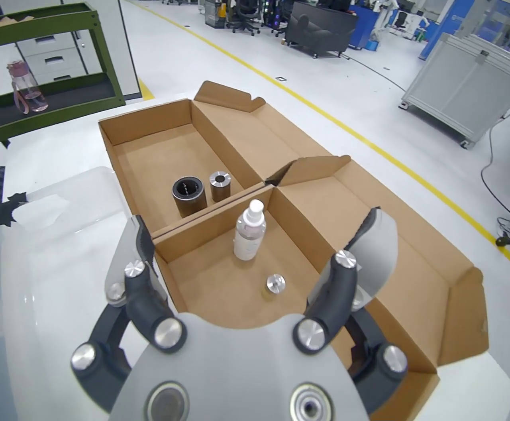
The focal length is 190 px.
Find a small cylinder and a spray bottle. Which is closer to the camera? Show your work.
Small cylinder: at (220, 186), depth ≈ 34.3 cm
Spray bottle: at (247, 239), depth ≈ 25.4 cm
Compare the depths: 25.4 < 34.3
Closer: spray bottle
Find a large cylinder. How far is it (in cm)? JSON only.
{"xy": [188, 196], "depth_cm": 29.7}
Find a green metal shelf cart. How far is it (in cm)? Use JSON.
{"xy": [59, 24], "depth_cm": 56.5}
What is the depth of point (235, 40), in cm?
320.6
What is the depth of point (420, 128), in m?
2.141
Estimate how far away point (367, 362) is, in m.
0.066
